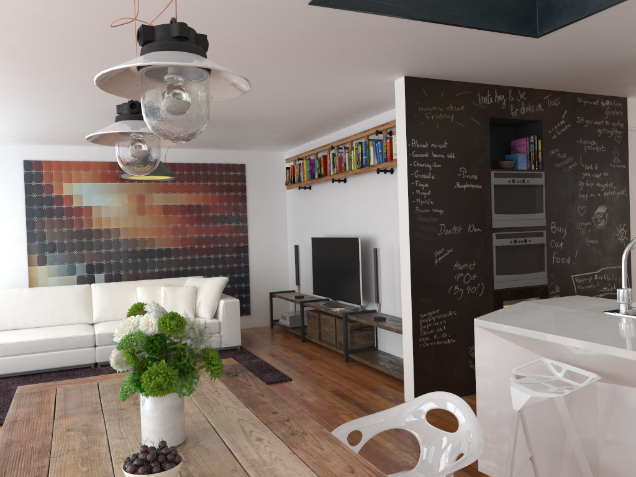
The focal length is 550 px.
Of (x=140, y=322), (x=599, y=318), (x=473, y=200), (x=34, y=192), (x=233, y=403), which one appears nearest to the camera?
(x=140, y=322)

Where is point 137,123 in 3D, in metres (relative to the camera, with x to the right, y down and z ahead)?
(-0.66, -0.42, 2.01)

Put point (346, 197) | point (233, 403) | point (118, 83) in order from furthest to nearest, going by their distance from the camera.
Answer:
point (346, 197) → point (233, 403) → point (118, 83)

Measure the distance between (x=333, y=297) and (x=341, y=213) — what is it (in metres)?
0.98

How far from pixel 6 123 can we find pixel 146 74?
4.90 m

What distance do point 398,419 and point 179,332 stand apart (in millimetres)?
1081

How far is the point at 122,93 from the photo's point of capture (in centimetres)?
143

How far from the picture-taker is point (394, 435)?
3.62 metres

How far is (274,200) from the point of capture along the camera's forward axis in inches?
314

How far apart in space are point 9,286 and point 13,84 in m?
3.41

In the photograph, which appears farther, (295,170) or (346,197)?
(295,170)

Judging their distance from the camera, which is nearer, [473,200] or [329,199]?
[473,200]

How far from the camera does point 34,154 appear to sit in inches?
264

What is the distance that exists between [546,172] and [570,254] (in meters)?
0.76

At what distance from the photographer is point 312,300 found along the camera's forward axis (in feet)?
22.0

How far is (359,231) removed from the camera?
603cm

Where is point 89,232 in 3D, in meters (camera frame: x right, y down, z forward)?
(-2.88, -0.07, 6.94)

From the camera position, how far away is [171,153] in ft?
24.1

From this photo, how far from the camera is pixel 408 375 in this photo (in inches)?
168

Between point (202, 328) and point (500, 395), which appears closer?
point (202, 328)

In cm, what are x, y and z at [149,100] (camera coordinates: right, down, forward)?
(-40, -32, 129)

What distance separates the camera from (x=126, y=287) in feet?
21.1

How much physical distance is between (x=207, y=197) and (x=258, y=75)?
3761 millimetres
